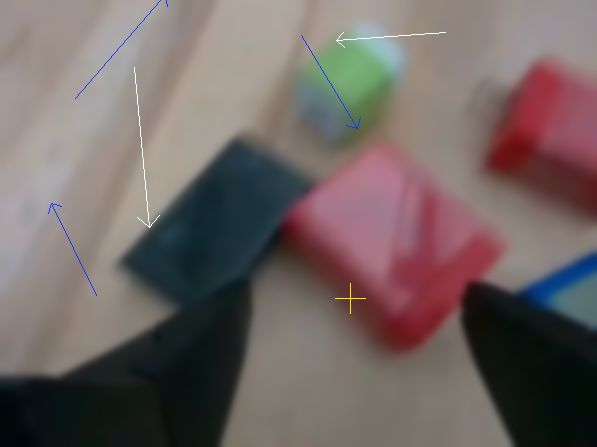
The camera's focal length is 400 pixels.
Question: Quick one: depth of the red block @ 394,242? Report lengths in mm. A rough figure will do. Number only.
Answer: 121

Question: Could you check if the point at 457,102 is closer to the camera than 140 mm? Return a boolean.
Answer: false

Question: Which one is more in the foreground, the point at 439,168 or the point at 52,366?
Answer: point at 52,366

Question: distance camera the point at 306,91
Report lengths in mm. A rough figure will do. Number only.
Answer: 150

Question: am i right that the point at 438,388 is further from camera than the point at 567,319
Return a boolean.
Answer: true

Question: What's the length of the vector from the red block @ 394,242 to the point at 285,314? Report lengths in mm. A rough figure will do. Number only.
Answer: 44

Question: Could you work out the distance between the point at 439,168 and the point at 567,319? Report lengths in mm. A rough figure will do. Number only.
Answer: 100

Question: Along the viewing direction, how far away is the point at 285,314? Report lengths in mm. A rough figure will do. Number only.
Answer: 136

